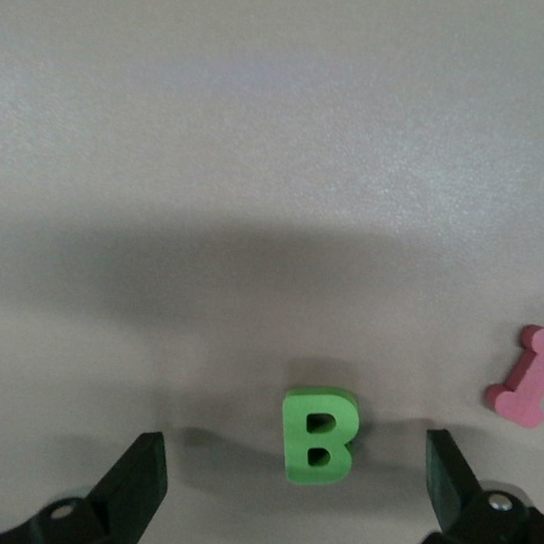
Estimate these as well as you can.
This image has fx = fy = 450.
Which side of the fingers is the small green letter at column 319, row 413 on, and how far over? Answer in meters. Answer: The sideways correction needed to align the end effector with the small green letter at column 319, row 413 is 0.009 meters to the right.
Figure out if the end effector must move up or down in its own image frame to point at the small green letter at column 319, row 413. Answer: In this camera frame, the fingers aim at the small green letter at column 319, row 413 once they move up.
